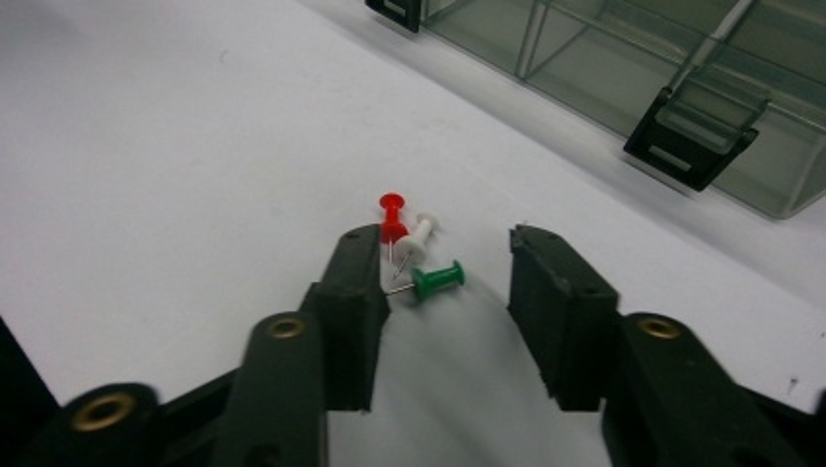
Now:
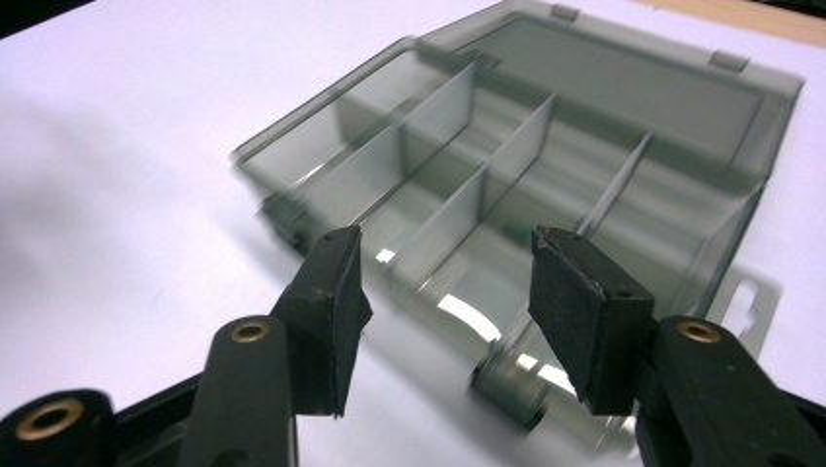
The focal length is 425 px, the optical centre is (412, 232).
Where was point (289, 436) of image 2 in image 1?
on the gripper
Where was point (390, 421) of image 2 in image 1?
[528, 180]
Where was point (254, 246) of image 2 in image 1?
[337, 18]
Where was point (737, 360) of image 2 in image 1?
on the gripper
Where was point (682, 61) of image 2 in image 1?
out of view
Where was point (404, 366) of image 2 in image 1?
[536, 133]
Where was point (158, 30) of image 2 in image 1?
out of view
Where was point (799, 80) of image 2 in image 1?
out of view
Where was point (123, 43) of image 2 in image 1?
out of view
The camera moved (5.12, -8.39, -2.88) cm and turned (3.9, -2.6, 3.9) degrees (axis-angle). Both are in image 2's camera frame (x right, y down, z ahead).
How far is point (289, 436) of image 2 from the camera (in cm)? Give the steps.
Match in image 1: it moves with the camera, so can't triangulate
Depth ≈ 5.0 cm
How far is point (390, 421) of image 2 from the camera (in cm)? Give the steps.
Match in image 1: (528, 180)
Lens distortion: small
Without the rotation = (528, 180) rotated by (-3.9, 2.6, -3.9) degrees = (545, 200)
Shift in y = 200 − 421 = -221 px
Pixels from centre = 200 − 232 = -32 px
Depth = (focal length × move down − pixels from centre × move ahead) / shift = (425 × (-8.39) − (-32) × (-2.88)) / (-221) = (-3565.75 − 92.16) / (-221) = -3657.91 / (-221) = 16.6 cm
